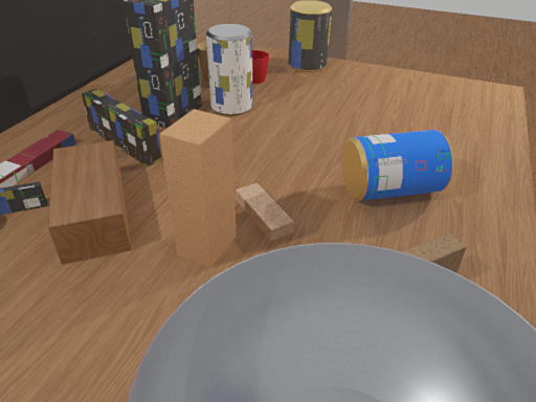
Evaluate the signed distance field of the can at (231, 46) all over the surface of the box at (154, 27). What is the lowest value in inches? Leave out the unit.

0.6

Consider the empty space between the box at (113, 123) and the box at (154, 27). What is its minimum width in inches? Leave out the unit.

1.8

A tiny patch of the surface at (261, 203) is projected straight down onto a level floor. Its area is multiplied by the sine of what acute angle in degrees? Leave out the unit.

90

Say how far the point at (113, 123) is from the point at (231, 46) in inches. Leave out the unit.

7.7

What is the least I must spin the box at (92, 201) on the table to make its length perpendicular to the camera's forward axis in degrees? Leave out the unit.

72

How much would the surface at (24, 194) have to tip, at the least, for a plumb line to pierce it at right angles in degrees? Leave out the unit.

89

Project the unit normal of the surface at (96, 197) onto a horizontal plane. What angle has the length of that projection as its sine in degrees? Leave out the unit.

0

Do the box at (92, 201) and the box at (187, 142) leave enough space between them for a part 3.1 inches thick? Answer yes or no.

no

